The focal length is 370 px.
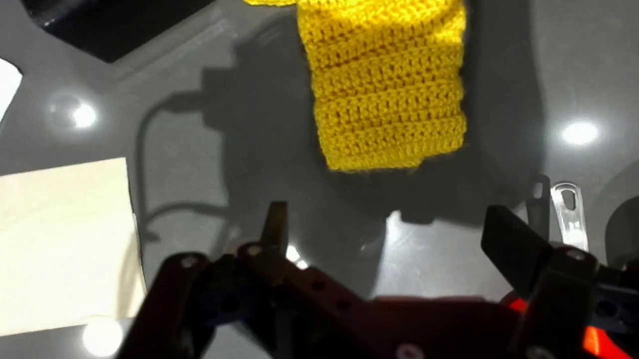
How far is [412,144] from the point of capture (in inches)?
10.55

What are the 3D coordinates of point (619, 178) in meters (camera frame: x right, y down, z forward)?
(0.237, -0.001, 0.290)

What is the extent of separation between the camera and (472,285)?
295 millimetres

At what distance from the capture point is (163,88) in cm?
30.5

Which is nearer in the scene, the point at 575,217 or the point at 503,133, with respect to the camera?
the point at 575,217

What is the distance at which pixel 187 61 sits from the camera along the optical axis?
303 millimetres

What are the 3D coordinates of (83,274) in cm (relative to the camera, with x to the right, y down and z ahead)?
(-19.9, 8.0, 30.8)

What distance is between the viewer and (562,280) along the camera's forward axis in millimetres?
95

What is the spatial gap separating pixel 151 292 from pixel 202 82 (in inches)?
9.52

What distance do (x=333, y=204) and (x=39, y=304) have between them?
0.262m

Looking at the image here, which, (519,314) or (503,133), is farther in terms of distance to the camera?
(503,133)

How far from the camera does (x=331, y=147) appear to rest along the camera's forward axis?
0.270 meters

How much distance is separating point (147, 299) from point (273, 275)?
0.032 m

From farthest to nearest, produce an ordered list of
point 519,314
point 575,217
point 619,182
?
point 619,182
point 575,217
point 519,314

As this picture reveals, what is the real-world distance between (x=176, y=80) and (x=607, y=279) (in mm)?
304

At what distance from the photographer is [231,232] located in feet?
0.993

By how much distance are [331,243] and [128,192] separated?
0.572ft

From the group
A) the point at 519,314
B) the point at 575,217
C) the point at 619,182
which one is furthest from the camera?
the point at 619,182

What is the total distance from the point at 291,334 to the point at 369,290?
0.212 meters

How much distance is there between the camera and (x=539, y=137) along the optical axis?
0.292 m

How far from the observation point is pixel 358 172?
0.972 ft

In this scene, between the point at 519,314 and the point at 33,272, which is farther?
the point at 33,272

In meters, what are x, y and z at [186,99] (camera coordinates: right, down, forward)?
(-0.110, -0.067, 0.304)
